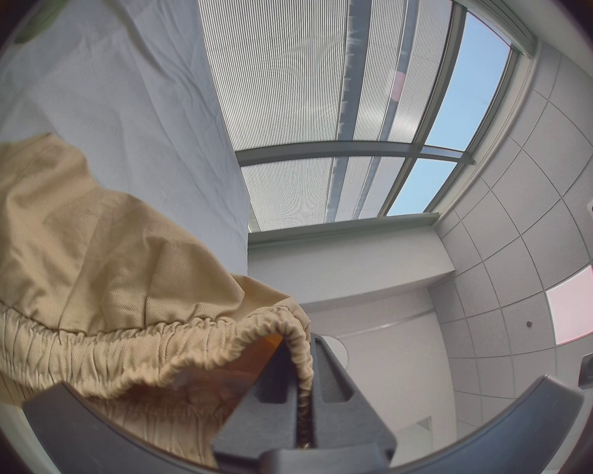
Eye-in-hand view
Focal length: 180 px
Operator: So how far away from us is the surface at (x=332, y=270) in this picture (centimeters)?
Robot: 196.2 cm or so.
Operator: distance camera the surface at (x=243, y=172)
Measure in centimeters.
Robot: The camera is 136.5 cm from the surface at (x=243, y=172).
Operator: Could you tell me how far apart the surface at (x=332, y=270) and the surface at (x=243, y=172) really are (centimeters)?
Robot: Looks like 138.6 cm.
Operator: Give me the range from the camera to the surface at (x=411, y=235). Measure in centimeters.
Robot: The camera is 220.9 cm from the surface at (x=411, y=235).
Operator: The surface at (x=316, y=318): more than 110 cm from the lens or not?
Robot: yes
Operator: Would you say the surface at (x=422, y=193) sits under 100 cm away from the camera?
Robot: no
